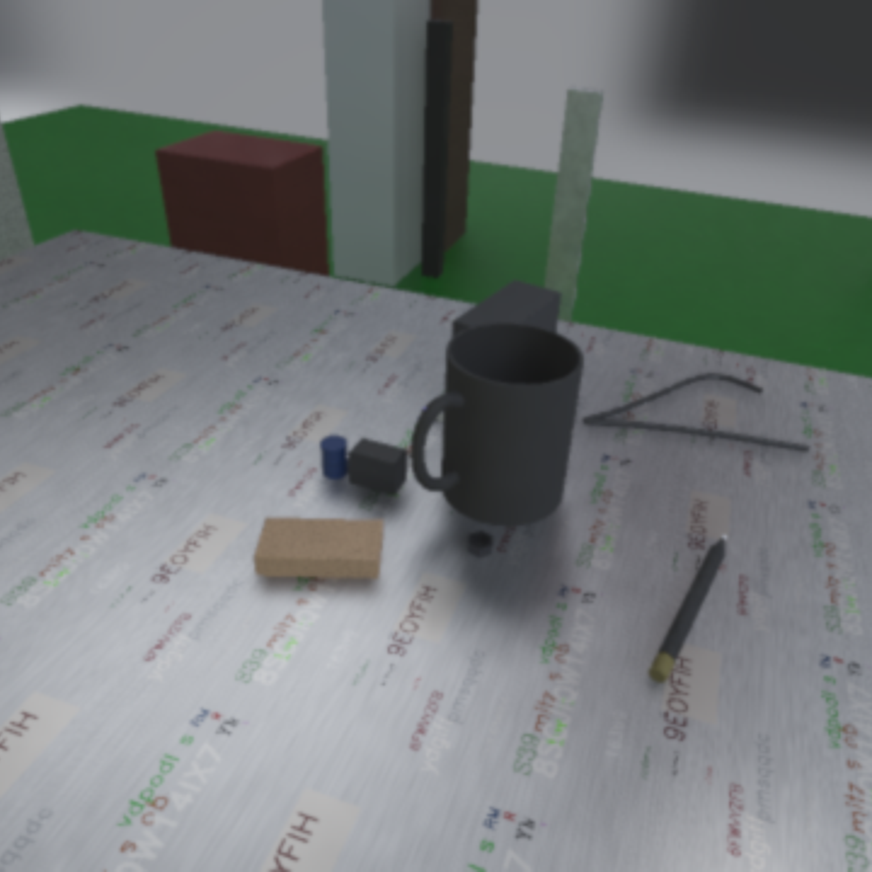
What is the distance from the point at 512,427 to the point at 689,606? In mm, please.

153 mm.

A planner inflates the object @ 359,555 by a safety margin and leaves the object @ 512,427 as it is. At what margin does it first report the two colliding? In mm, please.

33 mm.

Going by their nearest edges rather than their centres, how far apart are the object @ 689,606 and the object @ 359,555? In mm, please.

171 mm.

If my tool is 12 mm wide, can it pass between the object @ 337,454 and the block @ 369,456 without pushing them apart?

No.

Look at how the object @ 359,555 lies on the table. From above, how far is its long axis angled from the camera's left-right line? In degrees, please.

1 degree.

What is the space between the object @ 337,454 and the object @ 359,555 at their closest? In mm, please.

63 mm.

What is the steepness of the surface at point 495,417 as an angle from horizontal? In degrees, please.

90 degrees.

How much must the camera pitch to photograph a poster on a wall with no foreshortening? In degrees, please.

34 degrees.

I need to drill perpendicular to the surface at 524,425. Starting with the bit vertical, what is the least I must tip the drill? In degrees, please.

90 degrees.

